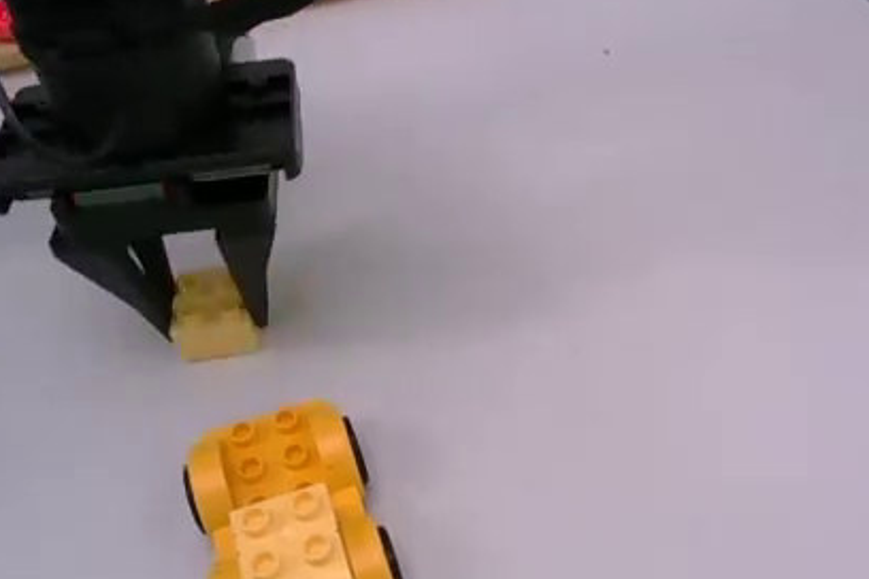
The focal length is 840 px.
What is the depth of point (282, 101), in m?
0.291
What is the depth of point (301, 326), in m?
0.362
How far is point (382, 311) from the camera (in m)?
0.367
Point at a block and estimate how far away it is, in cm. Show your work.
Location: (211, 322)
Edge pixels: (205, 270), (219, 356)
Span in pixels = sqrt((219 - 205)**2 + (356 - 270)**2) = 87 px
True span ~ 3.7 cm
Distance = focal length * true span / span in pixels = 840 * 3.7 / 87 = 35.7 cm
